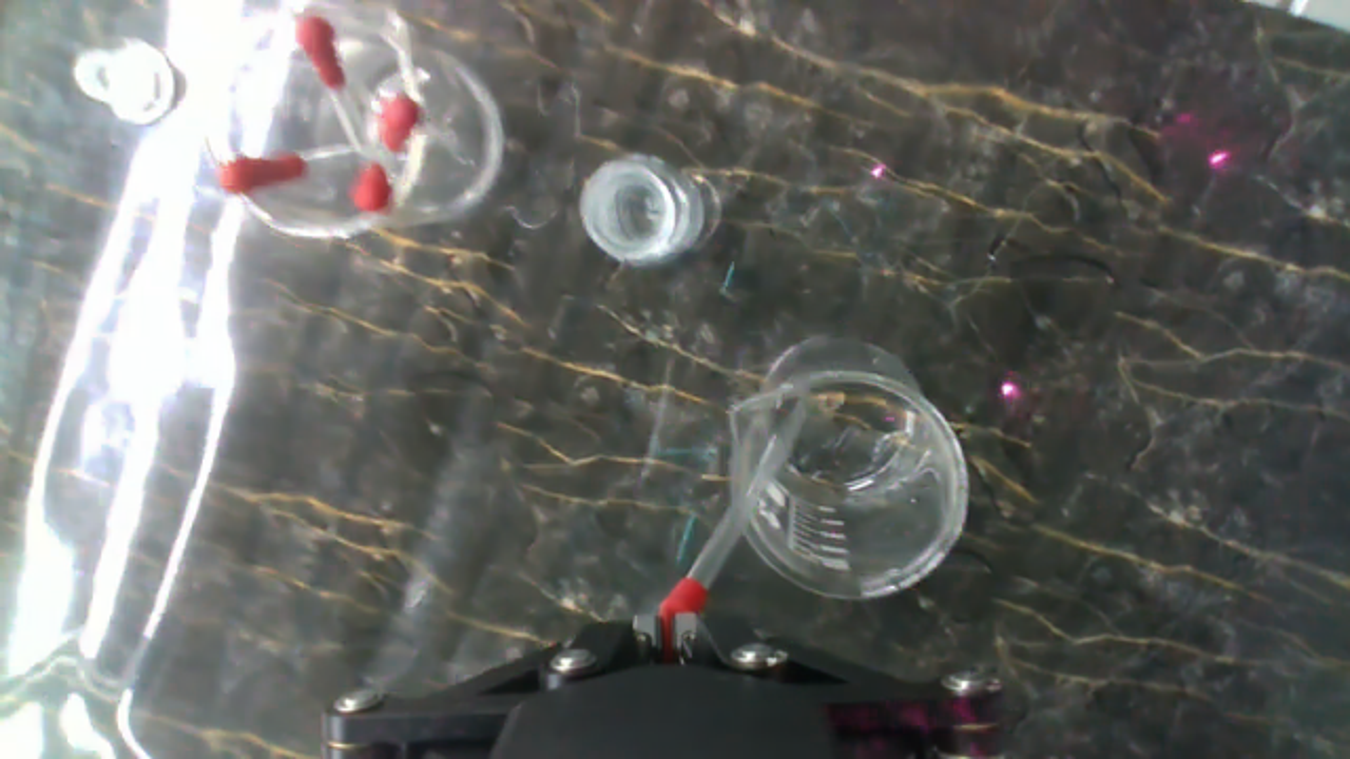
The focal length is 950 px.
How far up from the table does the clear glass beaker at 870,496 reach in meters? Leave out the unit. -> 0.106
